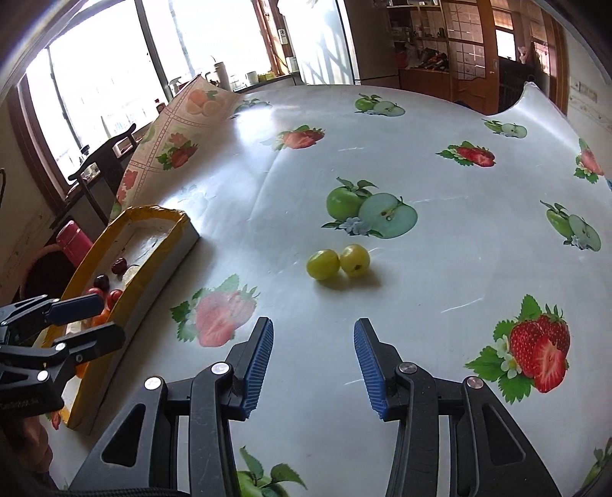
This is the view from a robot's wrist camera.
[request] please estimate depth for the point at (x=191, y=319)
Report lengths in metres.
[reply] Around 0.191 m.
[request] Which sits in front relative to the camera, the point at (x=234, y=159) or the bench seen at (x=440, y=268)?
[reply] Going with the bench seen at (x=440, y=268).
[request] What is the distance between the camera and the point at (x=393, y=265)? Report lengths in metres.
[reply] Roughly 0.181 m from the viewpoint.
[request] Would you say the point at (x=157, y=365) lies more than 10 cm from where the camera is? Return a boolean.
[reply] True
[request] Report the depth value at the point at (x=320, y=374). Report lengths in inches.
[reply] Maybe 5.4 in.
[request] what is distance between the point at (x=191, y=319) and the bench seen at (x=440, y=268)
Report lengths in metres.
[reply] Close to 0.217 m.
